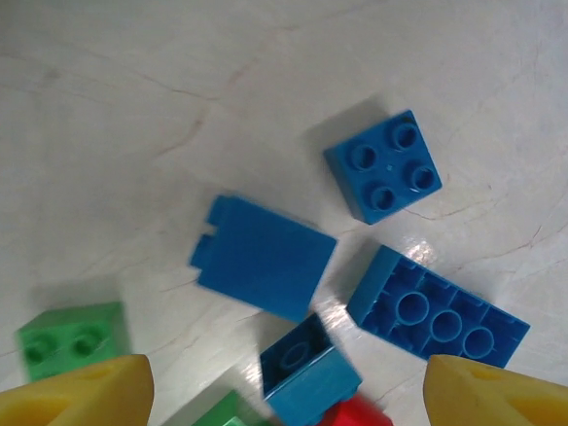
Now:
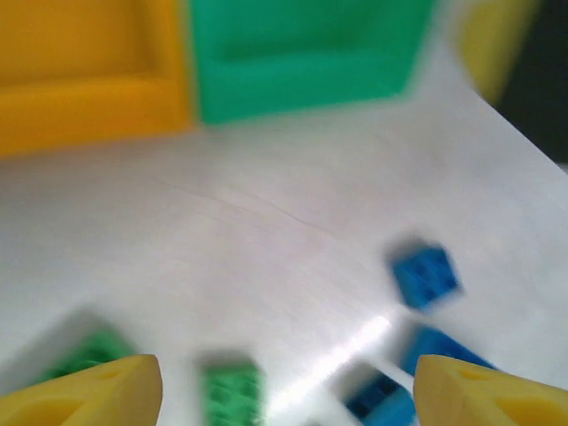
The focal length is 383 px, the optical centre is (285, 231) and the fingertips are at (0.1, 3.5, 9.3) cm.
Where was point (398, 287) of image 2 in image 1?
[335, 185]
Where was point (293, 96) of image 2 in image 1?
out of view
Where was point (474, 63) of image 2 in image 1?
out of view
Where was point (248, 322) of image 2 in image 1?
[103, 247]
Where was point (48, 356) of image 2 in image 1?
out of view
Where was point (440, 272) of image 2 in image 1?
[403, 161]
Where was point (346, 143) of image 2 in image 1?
out of view
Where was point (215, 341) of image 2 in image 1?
[58, 278]
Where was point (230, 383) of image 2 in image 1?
[61, 339]
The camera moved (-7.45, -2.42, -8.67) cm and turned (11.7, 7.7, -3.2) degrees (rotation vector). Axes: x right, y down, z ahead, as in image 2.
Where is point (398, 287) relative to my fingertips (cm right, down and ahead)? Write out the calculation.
In image 1: (335, 185)
Lens distortion: small
With the camera's turn undone = (335, 185) rotated by (-11.7, -7.7, 3.2) degrees = (283, 265)
Shift in x = 283 - 398 = -115 px
Pixels from centre = 283 - 285 = -2 px
Depth = (focal length * move right - pixels from centre * move ahead) / shift = (383 * (-7.45) - (-2) * (-8.67)) / (-115) = (-2853.35 - 17.34) / (-115) = -2870.69 / (-115) = 25.0 cm
Right of the camera = (x - centre x) * depth / focal length = (398 - 285) * 25.0 / 383 = 7.4 cm
Down from the camera = (y - centre y) * depth / focal length = (287 - 231) * 25.0 / 383 = 3.7 cm
From the fingertips = (right, down, depth) - fingertips = (7.4, 3.7, 25.0) - (0.1, 3.5, 9.3) = (7.3, 0.2, 15.7) cm
Between the fingers? no
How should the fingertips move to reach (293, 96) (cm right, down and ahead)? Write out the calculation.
In image 1: out of view, so can't triangulate
Depth: about 19.4 cm
Right of the camera = (x - centre x) * depth / focal length = (293 - 285) * 19.4 / 383 = 0.4 cm
Down from the camera = (y - centre y) * depth / focal length = (96 - 231) * 19.4 / 383 = -6.8 cm
From the fingertips = (right, down, depth) - fingertips = (0.4, -6.8, 19.4) - (0.1, 3.5, 9.3) = (0.3, -10.3, 10.1) cm
Between the fingers? no
